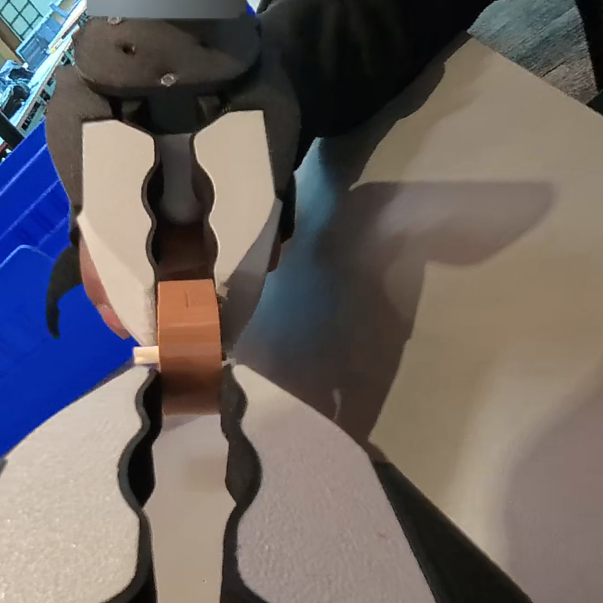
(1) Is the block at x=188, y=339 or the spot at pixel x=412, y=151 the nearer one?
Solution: The block at x=188, y=339.
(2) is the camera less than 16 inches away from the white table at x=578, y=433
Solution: Yes.
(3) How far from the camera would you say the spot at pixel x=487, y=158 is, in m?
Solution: 0.279 meters.
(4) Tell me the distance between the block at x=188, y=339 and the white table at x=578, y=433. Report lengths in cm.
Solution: 11.6 centimeters.
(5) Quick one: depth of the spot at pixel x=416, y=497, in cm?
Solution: 8.8 centimeters.
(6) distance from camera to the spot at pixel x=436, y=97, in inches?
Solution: 13.5 inches.
